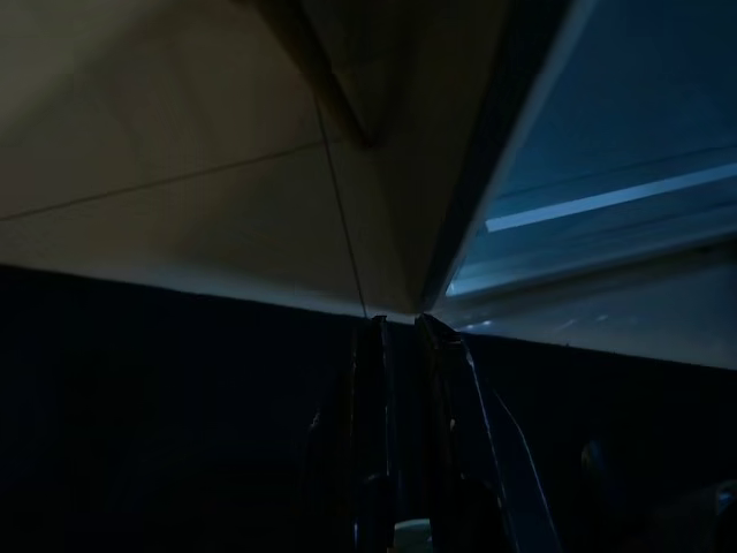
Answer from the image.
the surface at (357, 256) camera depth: 0.77 m.
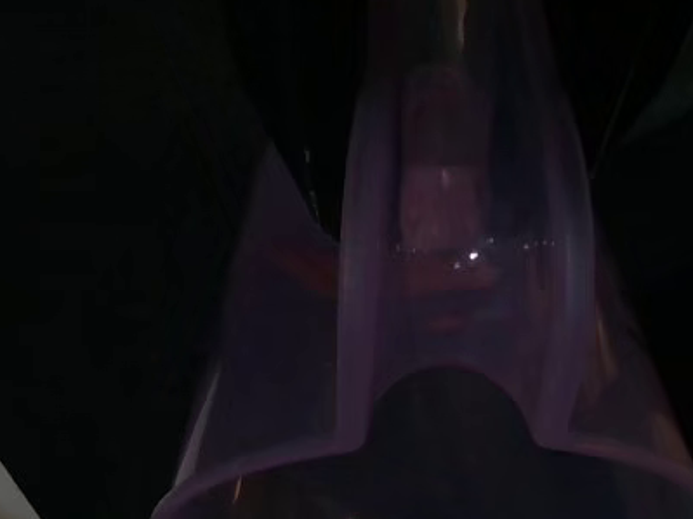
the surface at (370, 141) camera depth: 0.08 m.
